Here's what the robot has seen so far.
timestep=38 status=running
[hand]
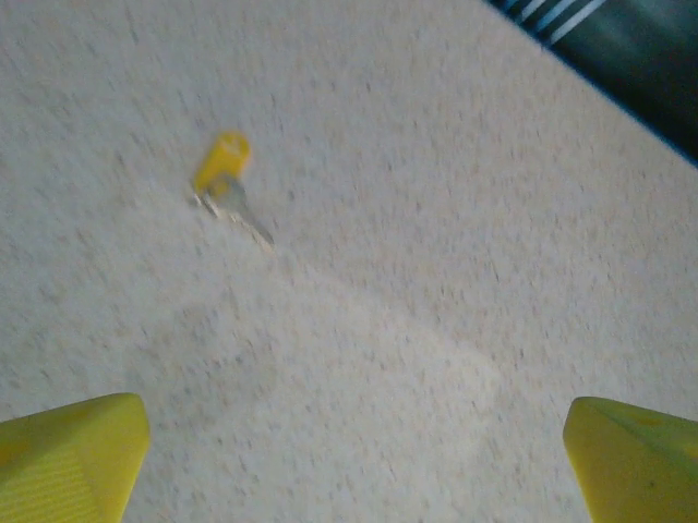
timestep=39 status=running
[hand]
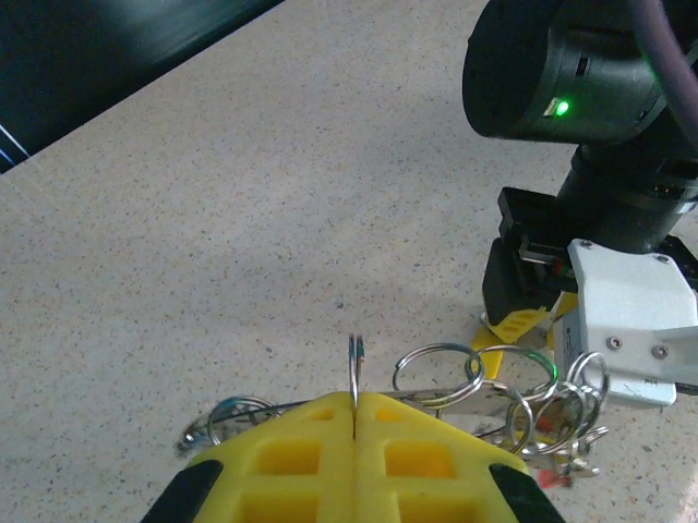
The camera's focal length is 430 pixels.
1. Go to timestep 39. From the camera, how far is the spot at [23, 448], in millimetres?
302
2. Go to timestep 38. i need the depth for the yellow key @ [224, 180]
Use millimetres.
267
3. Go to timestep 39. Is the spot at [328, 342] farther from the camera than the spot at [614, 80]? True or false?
True.
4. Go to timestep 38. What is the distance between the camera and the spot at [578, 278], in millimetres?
359
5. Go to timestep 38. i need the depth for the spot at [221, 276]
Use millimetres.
259
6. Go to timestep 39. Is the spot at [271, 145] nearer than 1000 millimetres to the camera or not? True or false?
True.
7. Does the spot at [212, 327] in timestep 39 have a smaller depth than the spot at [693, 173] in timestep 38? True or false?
True.
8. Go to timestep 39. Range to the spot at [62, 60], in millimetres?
490
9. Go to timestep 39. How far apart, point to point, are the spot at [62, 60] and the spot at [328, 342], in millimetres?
466
